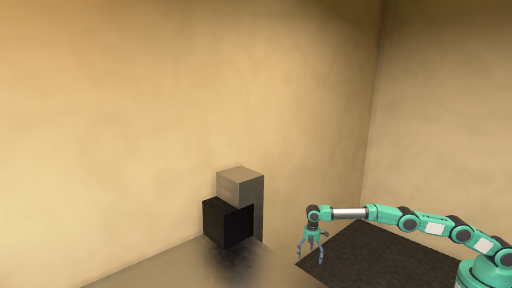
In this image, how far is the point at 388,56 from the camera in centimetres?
335.3

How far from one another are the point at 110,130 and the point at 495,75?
3.573 metres

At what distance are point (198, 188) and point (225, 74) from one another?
86.1 cm

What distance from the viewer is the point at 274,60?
2.151 m

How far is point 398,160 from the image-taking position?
345.5 cm

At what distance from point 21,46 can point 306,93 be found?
2.093m

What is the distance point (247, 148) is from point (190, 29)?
38.93 inches

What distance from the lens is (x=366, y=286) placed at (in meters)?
2.676

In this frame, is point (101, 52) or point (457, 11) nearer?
point (101, 52)

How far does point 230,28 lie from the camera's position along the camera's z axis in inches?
70.95

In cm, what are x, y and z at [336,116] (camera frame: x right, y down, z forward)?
(95.5, -32.6, 300.5)

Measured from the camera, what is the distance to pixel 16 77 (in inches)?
43.93

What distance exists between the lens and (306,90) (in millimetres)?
2524

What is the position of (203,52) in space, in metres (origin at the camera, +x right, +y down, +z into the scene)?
(-0.352, -0.613, 1.696)

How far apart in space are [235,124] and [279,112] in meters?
0.512

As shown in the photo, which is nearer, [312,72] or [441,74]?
[312,72]

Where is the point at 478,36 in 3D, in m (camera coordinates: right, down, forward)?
(2.356, -1.138, 2.682)

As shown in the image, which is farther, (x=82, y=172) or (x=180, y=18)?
(x=180, y=18)

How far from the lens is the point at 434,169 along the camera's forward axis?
3159mm

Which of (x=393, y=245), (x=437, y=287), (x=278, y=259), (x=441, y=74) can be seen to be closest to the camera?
(x=278, y=259)

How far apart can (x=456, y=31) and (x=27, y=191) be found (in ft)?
13.009

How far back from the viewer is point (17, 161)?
117.0 centimetres

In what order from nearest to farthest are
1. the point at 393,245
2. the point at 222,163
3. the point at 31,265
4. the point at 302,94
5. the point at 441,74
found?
the point at 31,265 < the point at 222,163 < the point at 302,94 < the point at 441,74 < the point at 393,245
